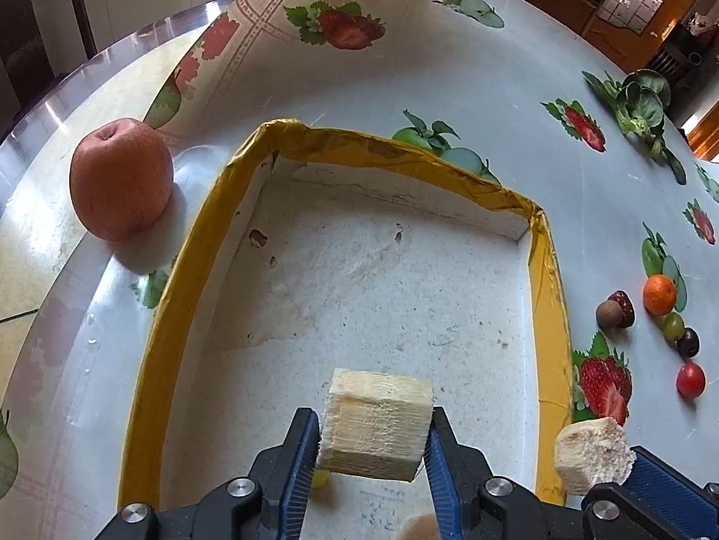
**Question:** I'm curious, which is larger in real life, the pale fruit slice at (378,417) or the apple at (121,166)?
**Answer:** the apple

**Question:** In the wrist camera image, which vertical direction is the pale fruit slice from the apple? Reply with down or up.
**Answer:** down

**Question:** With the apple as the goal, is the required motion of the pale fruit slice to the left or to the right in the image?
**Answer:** left

